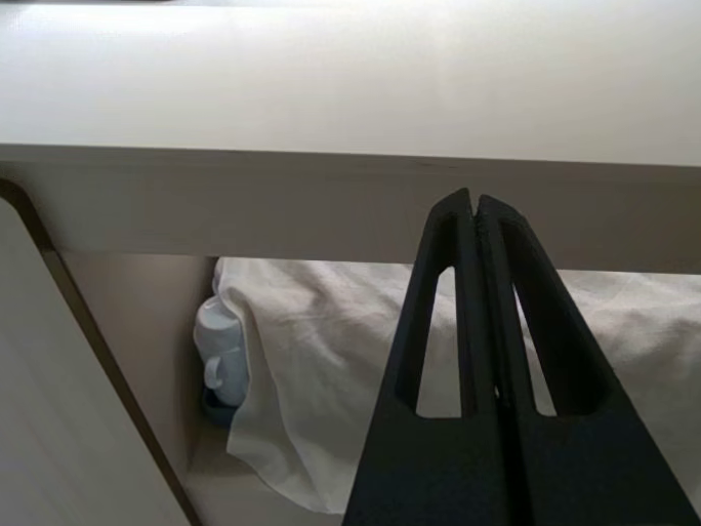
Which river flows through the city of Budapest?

The Danube

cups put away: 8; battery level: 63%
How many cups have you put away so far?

8 cups

Is the white cloth near <683, 399> in front of the surface at <96, 184>, as seen from the camera? Return a boolean.

false

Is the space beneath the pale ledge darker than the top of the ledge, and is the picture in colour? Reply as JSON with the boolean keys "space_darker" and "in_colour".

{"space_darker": true, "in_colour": true}

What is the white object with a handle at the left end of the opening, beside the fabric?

A white cup or mug

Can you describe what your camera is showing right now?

My black gripper fingers are in front of a pale ledge, with an off-white cloth and some white crockery in the space beneath it.

